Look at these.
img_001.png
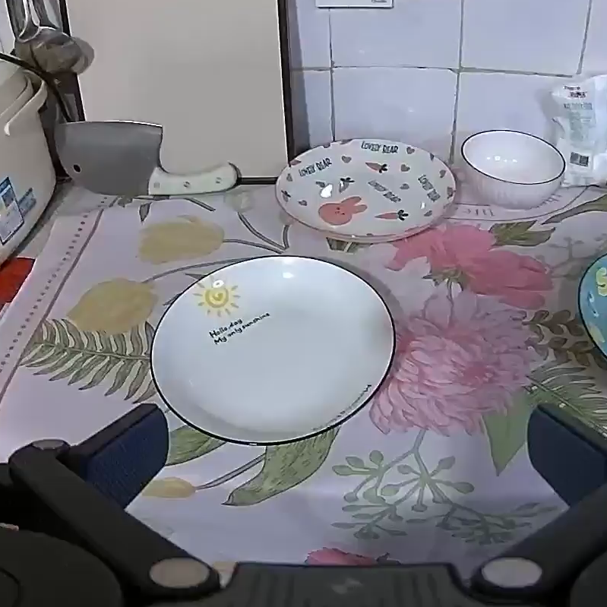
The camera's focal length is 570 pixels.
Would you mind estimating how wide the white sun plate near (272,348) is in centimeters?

20.5

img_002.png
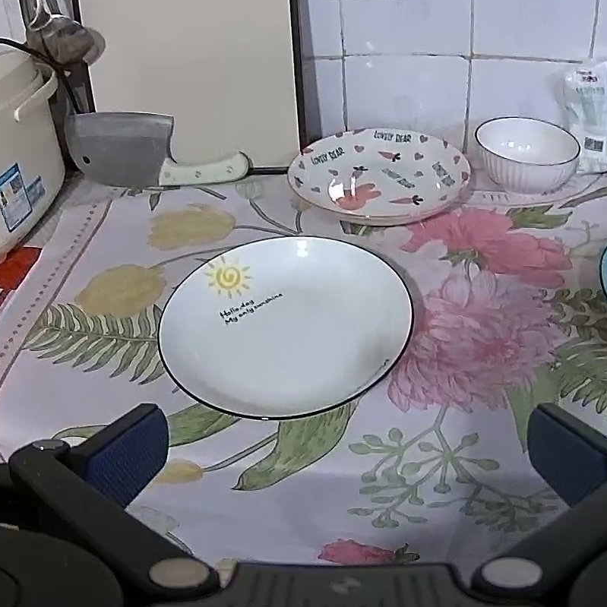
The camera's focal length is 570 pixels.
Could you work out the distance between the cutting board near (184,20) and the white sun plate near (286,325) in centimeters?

37.5

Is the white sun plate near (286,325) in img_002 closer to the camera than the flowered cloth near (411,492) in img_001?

No

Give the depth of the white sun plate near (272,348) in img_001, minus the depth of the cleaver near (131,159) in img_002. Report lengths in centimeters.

-17.6

